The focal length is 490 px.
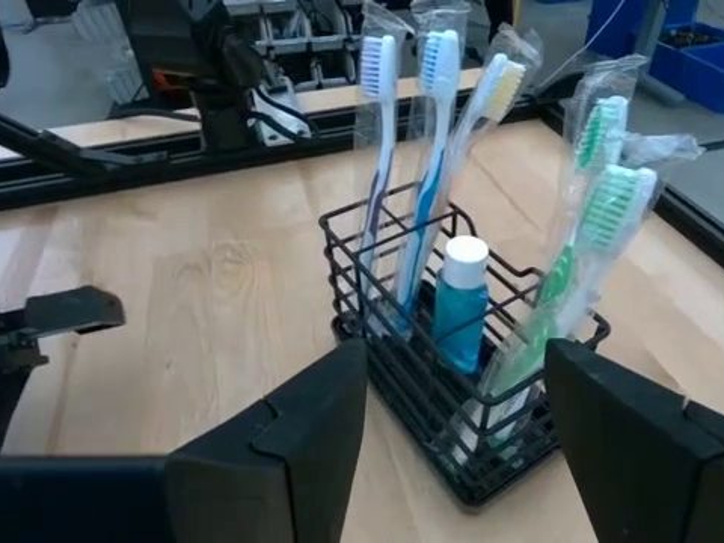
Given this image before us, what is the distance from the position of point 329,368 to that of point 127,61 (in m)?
2.902

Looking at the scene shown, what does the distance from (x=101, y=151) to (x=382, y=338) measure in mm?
387

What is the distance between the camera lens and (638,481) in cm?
6.6

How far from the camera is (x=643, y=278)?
364 mm

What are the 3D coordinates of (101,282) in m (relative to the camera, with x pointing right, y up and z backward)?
(-0.209, -0.009, -0.412)

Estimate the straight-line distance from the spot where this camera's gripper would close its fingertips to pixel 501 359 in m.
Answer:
0.109

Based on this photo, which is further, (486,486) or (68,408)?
(68,408)

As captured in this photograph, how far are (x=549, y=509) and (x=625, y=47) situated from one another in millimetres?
3161

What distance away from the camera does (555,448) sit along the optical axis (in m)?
0.264

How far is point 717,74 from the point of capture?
2295 millimetres

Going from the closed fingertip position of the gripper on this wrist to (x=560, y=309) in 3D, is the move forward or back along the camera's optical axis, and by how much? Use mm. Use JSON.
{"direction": "forward", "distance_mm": 66}

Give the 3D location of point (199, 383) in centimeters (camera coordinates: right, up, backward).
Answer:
(-10.5, -7.3, -32.7)

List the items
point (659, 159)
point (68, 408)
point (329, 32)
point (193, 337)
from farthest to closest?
point (329, 32) > point (193, 337) > point (68, 408) > point (659, 159)

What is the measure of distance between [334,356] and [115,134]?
614 millimetres

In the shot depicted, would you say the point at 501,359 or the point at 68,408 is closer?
the point at 501,359

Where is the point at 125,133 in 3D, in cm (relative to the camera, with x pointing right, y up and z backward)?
(-27.9, 16.4, -60.5)

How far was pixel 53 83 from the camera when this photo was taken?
120.20 inches

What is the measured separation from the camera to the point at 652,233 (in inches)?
15.88

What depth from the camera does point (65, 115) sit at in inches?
105.97

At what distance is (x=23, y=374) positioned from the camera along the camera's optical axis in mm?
291

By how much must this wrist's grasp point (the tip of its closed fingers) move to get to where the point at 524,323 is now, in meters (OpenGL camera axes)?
(0.052, -0.005, -0.106)

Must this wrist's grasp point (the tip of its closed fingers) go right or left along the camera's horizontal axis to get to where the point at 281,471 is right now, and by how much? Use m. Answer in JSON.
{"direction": "left", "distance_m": 0.030}

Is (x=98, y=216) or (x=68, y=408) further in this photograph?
(x=98, y=216)

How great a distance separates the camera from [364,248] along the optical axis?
0.250 meters

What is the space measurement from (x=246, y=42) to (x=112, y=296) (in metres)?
0.309

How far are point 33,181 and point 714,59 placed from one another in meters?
3.191

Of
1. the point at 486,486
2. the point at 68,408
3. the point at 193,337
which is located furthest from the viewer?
the point at 193,337
